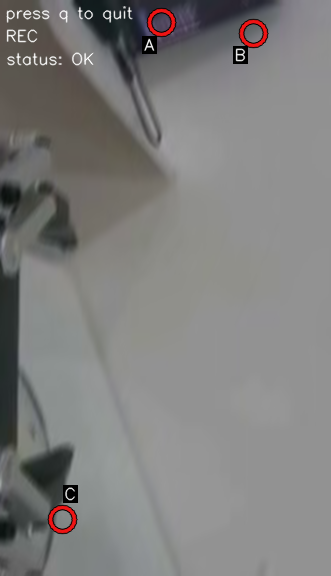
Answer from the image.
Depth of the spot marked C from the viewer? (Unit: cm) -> About 48.5 cm
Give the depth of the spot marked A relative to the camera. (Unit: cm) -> About 77.5 cm
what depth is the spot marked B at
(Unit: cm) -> About 77.8 cm
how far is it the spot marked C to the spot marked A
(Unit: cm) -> About 68.4 cm
